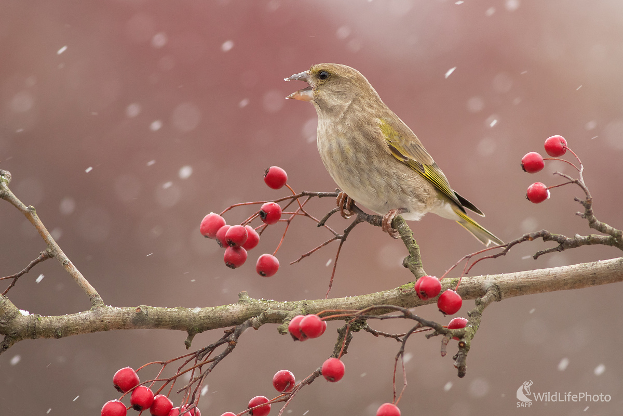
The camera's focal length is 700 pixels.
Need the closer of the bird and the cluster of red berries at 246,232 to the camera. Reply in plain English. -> the cluster of red berries
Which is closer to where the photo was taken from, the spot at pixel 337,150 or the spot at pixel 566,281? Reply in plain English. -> Going with the spot at pixel 566,281.
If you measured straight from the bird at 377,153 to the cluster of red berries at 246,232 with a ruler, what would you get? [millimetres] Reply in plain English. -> It comes to 122 mm.
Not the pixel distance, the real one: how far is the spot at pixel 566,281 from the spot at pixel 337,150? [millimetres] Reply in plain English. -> They're about 150 mm apart.
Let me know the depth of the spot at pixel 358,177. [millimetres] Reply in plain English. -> It's roughly 406 mm from the lens.
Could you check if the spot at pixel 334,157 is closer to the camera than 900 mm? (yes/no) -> yes
